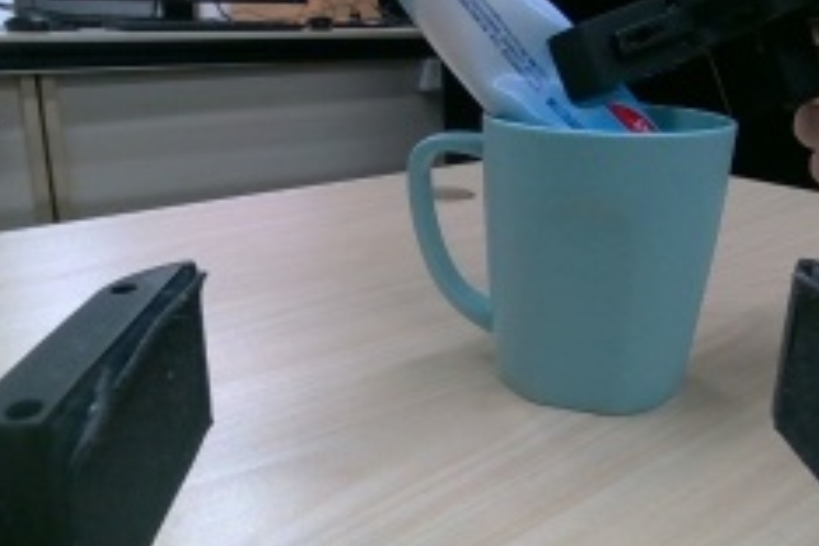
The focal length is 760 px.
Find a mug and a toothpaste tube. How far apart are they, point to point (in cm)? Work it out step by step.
Mug: pixel (603, 201), depth ≈ 24.2 cm
Toothpaste tube: pixel (474, 5), depth ≈ 26.7 cm
Difference in the image plane ≈ 8.1 cm
Depth difference = 26.7 − 24.2 = 2.5 cm
Distance = √(difference in the image plane² + depth difference²) = √(8.1² + 2.5²) = 8.5 cm
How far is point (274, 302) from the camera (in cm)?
37.1
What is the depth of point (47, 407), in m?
0.06
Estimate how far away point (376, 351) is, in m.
0.32
